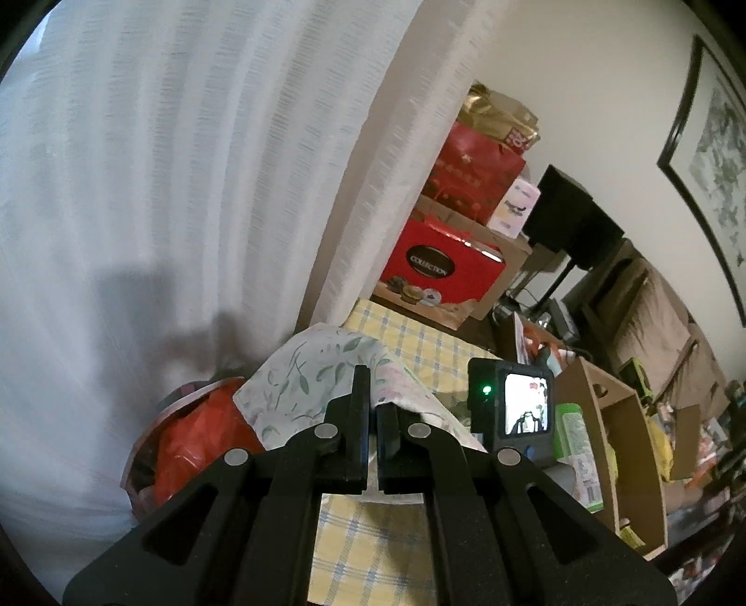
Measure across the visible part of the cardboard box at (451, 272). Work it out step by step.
True size ≈ 27.6 cm
Edges: (431, 319), (474, 221)
Apparent size = √((474 - 431)² + (319 - 221)²) = 107 px
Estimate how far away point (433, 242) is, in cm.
61.7
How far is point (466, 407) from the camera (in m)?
0.30
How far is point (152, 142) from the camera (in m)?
0.14
